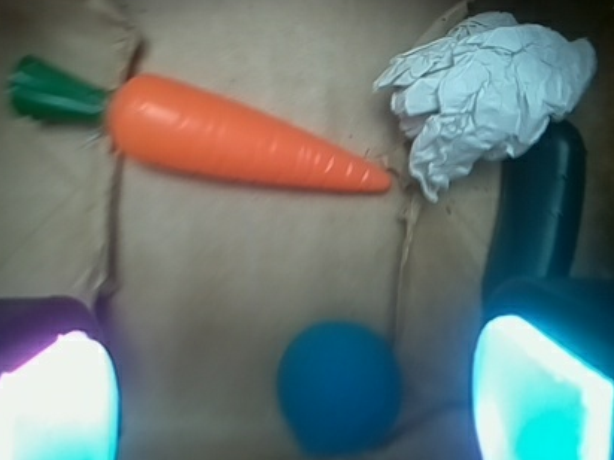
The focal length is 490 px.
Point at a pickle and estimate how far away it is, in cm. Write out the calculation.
Pixel: (537, 203)
Edge pixels: (498, 208), (580, 222)
Size in pixels = √((580 − 498)² + (222 − 208)²) = 83 px
True size ≈ 2.6 cm
Distance = focal length × true size ÷ size in pixels = 490 × 2.6 ÷ 83 = 15.3 cm
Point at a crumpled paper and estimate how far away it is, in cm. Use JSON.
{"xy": [483, 91], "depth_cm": 12.7}
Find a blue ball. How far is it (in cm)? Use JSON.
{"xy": [337, 384], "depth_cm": 14.4}
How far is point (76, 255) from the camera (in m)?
0.166
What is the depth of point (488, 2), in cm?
16.0
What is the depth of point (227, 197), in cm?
17.0
